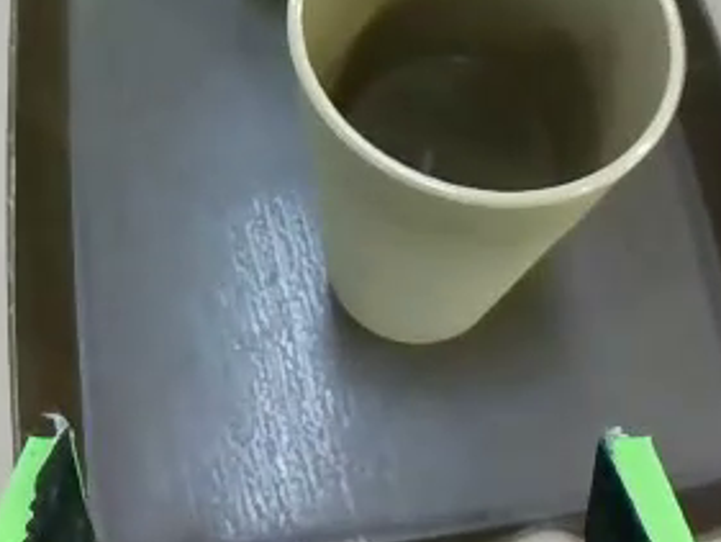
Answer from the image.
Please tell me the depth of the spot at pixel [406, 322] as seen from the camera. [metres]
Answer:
0.303 m
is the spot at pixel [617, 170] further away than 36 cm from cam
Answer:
nope
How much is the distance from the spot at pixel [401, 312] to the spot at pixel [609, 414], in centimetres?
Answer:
9.7 cm
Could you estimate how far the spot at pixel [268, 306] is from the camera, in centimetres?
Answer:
33.6 cm
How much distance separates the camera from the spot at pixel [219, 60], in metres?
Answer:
0.368 m
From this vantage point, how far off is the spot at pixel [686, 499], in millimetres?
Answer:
318 mm
